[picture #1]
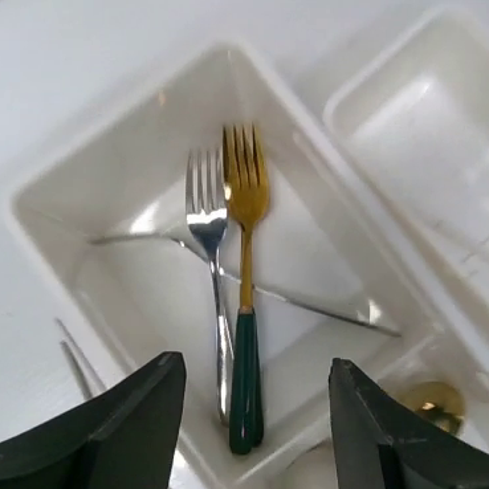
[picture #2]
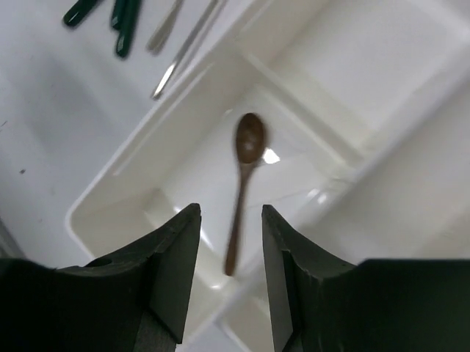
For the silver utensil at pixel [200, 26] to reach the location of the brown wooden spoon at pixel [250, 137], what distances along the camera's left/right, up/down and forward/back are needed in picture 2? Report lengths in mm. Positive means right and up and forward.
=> [+53, -122, -29]
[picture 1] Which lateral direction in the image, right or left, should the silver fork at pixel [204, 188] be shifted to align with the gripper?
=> right
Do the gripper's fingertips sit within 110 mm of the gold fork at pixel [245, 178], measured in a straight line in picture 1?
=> no
